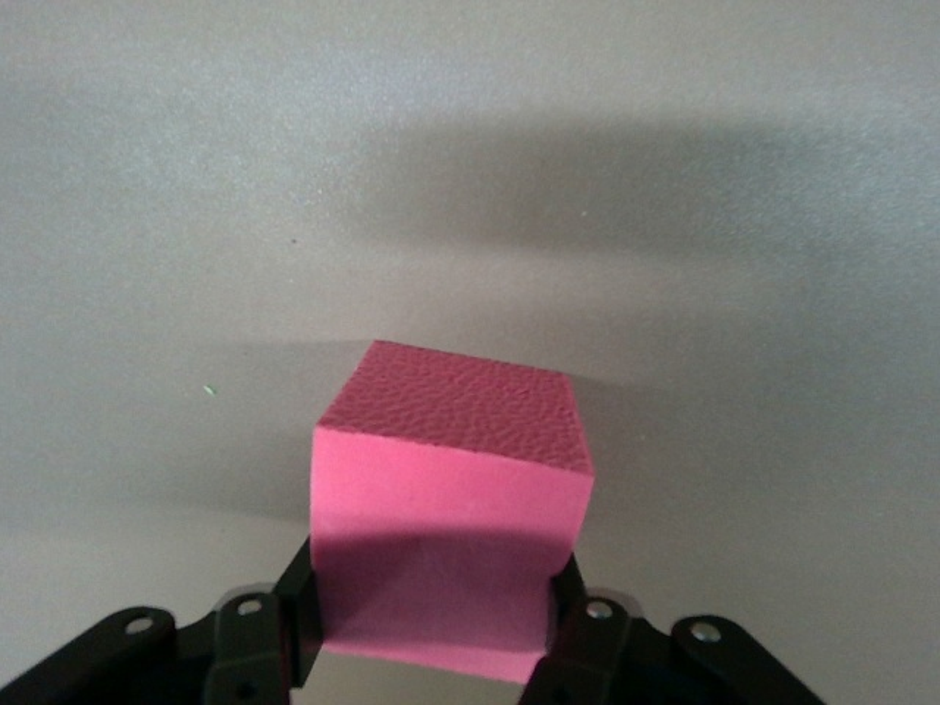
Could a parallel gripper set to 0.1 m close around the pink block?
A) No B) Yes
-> B
